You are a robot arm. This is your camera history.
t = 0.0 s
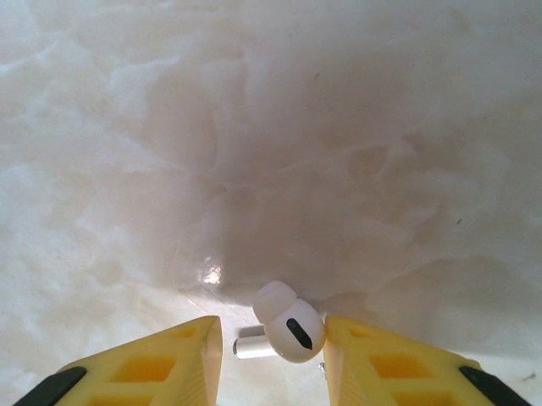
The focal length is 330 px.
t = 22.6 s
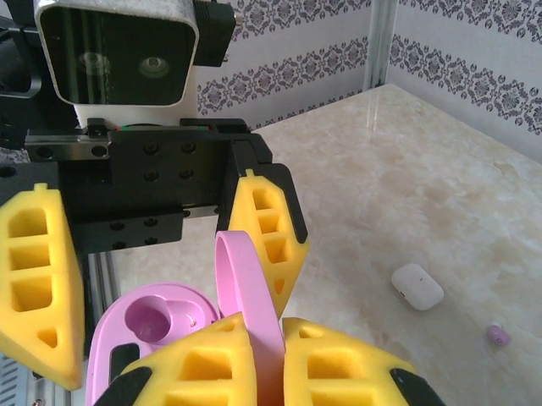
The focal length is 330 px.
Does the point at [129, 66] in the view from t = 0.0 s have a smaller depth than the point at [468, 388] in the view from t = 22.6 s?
yes

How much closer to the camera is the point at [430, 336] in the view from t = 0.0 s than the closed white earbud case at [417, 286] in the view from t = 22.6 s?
317 millimetres

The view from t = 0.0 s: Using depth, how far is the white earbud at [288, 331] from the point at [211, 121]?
~58 millimetres

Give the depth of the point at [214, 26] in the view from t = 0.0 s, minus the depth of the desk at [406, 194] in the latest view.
-469 millimetres

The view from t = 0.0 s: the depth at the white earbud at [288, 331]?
~86 millimetres

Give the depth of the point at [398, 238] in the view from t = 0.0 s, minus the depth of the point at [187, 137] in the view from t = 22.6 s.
-62 millimetres

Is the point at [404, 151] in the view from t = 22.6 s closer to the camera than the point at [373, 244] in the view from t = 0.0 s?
no

